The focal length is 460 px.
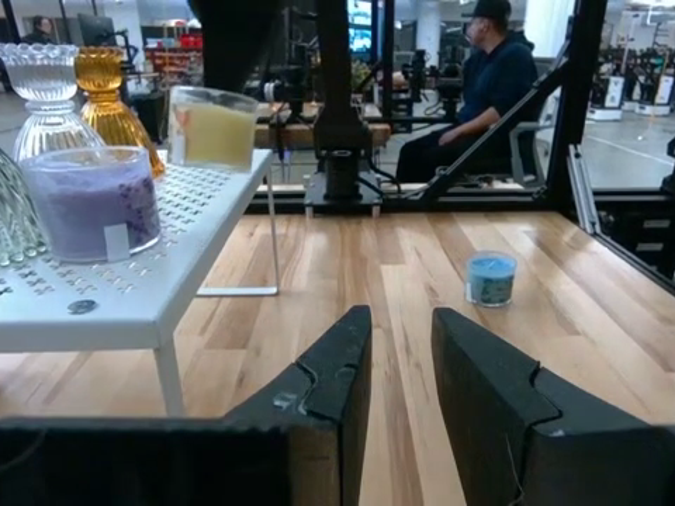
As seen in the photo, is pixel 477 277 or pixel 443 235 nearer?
pixel 477 277

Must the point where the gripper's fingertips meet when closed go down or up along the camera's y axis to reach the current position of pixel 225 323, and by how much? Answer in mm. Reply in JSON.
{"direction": "down", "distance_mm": 50}

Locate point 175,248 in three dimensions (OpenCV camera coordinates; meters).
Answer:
(-0.079, -0.002, 0.226)

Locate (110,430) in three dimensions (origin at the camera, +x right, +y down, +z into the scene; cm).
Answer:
(-1.7, 1.4, 3.5)

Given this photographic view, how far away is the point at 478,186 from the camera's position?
83.9cm

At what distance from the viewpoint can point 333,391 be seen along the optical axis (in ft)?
0.215

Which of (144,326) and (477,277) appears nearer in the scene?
(144,326)

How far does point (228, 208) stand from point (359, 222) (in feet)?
1.476

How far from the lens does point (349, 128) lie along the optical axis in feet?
2.267

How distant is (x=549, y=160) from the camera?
72.3 cm

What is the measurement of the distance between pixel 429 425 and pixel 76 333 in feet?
0.803

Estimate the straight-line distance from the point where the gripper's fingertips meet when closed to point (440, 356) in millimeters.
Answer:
17

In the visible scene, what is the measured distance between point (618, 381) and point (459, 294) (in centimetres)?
18.1

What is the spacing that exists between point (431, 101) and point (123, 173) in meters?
2.476

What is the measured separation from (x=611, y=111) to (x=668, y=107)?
386 millimetres

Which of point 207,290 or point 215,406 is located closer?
point 215,406

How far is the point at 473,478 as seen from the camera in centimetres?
7.7

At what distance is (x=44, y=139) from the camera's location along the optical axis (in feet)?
0.826

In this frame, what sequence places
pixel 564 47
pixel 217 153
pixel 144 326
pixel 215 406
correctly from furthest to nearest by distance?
1. pixel 564 47
2. pixel 215 406
3. pixel 217 153
4. pixel 144 326

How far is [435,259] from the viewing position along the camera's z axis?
589mm

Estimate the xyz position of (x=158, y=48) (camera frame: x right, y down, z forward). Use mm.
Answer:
(-1280, -1468, 3336)

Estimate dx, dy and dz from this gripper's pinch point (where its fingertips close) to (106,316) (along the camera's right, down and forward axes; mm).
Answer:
(-99, 3, 58)

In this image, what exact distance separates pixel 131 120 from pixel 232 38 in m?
0.123

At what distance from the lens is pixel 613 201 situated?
72.3 cm

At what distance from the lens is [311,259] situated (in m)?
0.593

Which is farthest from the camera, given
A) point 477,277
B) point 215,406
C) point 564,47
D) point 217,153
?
point 564,47

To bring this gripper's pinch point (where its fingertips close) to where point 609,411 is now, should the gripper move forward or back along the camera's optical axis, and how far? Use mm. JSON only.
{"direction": "back", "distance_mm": 51}
